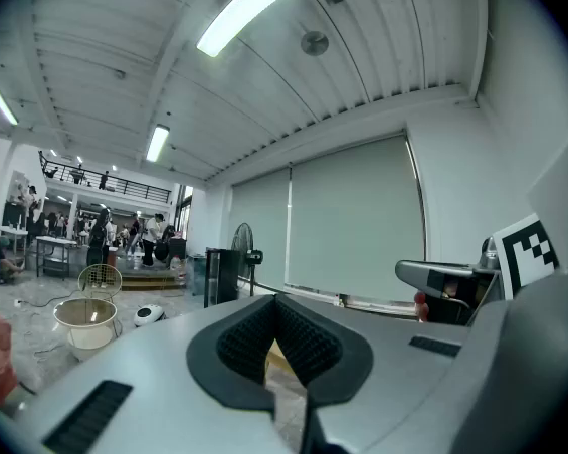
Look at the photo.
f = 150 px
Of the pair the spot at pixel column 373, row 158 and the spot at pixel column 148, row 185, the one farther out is the spot at pixel column 148, row 185.
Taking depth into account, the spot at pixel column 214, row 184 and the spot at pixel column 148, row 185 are 485 centimetres apart.
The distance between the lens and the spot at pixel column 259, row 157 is 273 centimetres.
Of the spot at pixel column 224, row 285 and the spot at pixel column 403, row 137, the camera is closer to the spot at pixel column 403, row 137.
